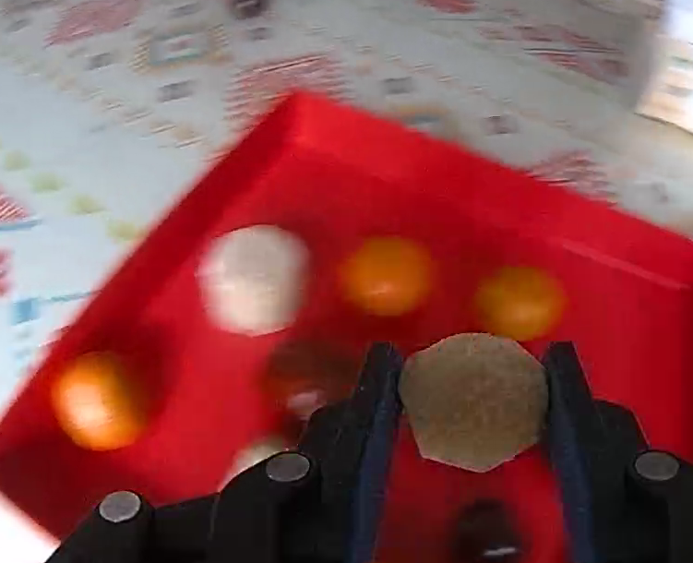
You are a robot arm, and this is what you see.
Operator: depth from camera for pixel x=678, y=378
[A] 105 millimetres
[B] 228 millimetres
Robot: B
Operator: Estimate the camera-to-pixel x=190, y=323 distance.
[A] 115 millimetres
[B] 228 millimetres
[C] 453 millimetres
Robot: B
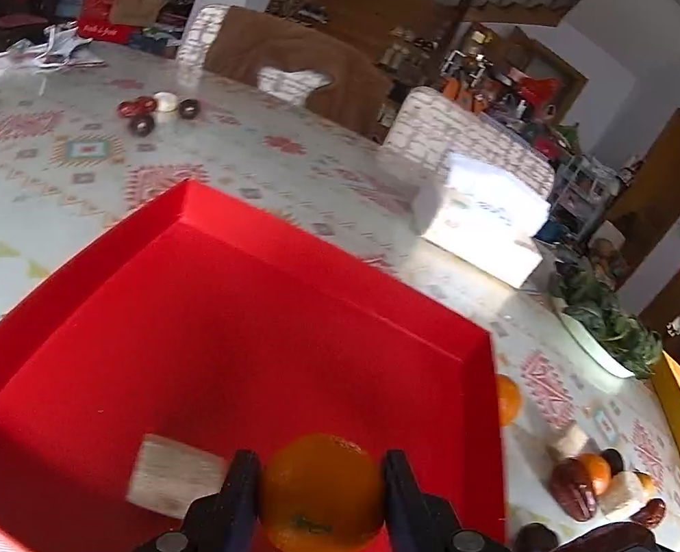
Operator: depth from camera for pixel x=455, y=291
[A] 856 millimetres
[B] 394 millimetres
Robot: B
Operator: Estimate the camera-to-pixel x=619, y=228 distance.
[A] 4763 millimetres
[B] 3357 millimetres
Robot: B
